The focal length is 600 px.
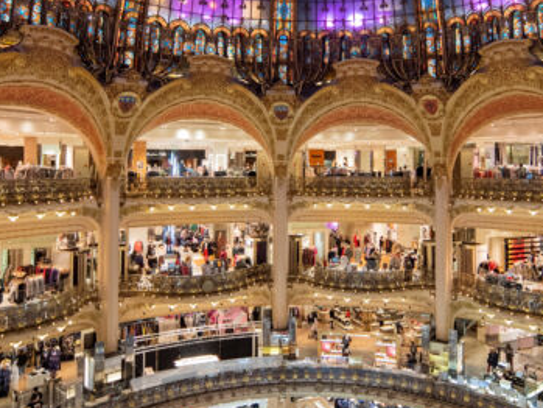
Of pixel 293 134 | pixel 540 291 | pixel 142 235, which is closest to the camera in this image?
pixel 540 291

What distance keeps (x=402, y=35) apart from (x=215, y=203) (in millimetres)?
12210

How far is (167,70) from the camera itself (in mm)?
27671

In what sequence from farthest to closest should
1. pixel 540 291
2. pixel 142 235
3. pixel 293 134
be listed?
pixel 142 235 > pixel 293 134 > pixel 540 291

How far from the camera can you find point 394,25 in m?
27.9

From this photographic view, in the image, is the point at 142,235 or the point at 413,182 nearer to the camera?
the point at 413,182

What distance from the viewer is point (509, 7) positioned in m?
24.7

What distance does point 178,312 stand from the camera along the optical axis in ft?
96.7

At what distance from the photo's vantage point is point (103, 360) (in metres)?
26.5

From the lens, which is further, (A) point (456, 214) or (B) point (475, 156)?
(B) point (475, 156)

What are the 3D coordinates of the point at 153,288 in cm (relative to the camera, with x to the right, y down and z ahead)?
(-541, 383, 2887)

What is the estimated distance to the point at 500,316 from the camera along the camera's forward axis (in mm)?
25630

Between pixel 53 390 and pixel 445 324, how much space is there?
17.0 m

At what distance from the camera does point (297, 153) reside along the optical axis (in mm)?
31255

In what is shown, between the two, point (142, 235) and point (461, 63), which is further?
point (142, 235)

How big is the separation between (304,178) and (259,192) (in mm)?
2447

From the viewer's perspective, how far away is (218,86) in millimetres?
28595

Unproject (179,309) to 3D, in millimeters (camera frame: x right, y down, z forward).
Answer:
(-4186, 4786, 28966)

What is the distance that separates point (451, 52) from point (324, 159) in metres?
13.2

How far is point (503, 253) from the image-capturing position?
3230 cm

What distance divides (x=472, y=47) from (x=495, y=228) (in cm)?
819

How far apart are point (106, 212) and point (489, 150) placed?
2154cm

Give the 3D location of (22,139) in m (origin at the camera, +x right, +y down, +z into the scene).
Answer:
(-12.96, -3.54, 32.11)
